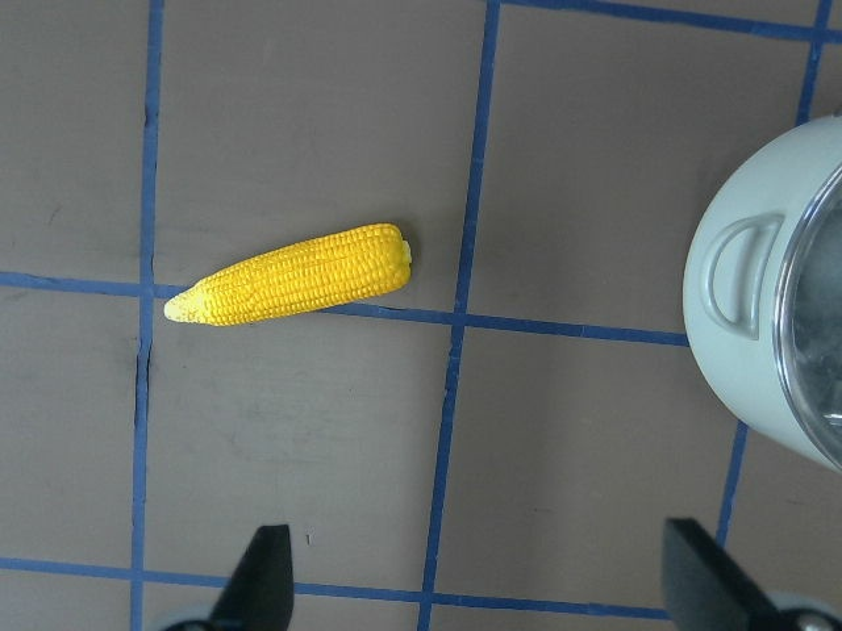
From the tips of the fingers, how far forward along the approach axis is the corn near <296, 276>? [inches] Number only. 10.5
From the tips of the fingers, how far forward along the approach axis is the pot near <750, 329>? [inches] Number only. 7.7
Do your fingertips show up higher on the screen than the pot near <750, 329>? no
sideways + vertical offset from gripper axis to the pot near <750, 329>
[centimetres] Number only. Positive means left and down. (-17.7, -3.0)
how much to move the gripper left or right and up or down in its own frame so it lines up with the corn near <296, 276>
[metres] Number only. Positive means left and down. (+0.101, -0.058)
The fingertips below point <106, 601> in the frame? no
